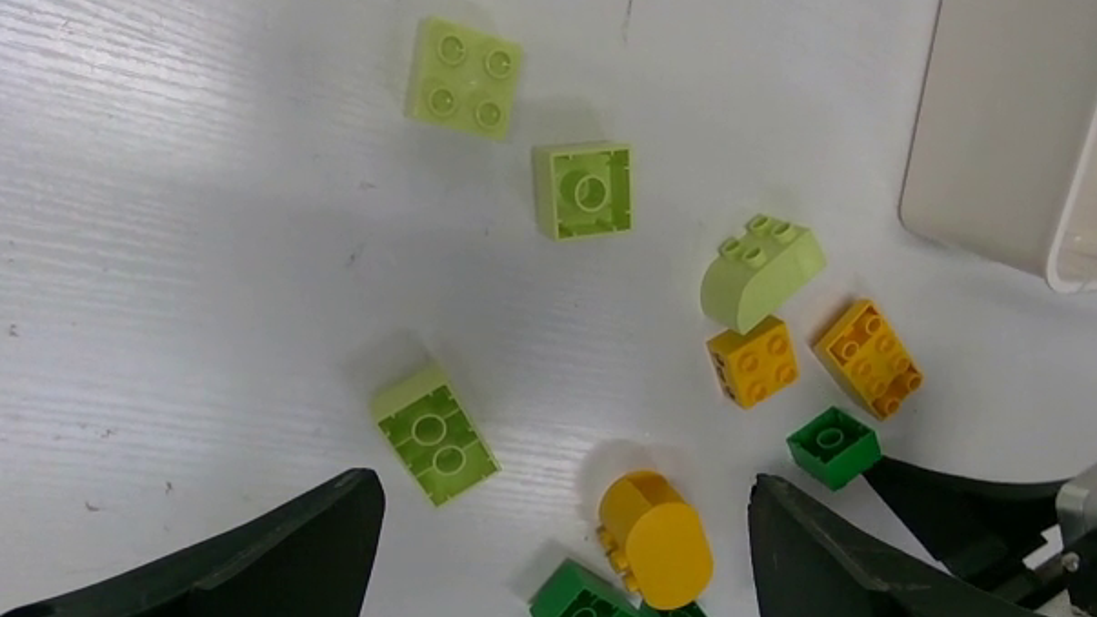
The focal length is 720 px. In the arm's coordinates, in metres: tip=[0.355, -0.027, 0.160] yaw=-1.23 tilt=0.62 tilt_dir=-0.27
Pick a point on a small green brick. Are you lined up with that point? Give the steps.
Small green brick: pixel (834, 448)
Going straight down, the gripper lands at: (422, 318)
Offset right in the image ≈ 0.192 m
Offset up in the image ≈ -0.080 m
Image right, in the arm's axes = (cos(yaw), sin(yaw)) = (cos(-1.23), sin(-1.23)) = (0.334, -0.942)
Image up, in the arm's axes = (-sin(yaw), cos(yaw)) = (0.942, 0.334)
Move = offset right × image right + offset up × image up = 0.192 × (0.334, -0.942) + (-0.080) × (0.942, 0.334) = (-0.011, -0.208) m
Target = tip + move = (0.355, -0.027) + (-0.011, -0.208) = (0.344, -0.235) m
Distance to move = √((-0.011)² + (-0.208)²) = 0.208 m
Lined up (within 0.02 m)? 0.208 ≥ 0.02, so no
